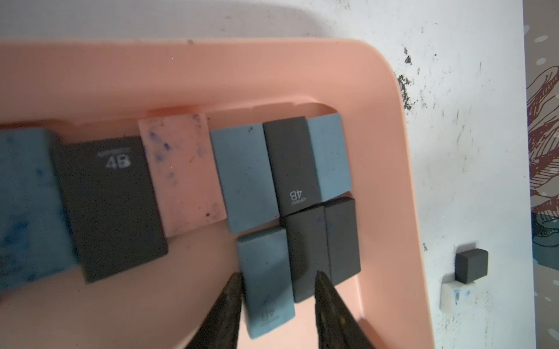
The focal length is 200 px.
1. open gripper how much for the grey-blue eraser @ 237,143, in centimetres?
2.4
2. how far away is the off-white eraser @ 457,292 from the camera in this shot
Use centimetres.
18.1
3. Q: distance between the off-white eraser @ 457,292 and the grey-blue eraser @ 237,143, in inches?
9.3
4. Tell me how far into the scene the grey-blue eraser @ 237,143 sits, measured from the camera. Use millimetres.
89
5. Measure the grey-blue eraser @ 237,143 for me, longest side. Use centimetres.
4.4
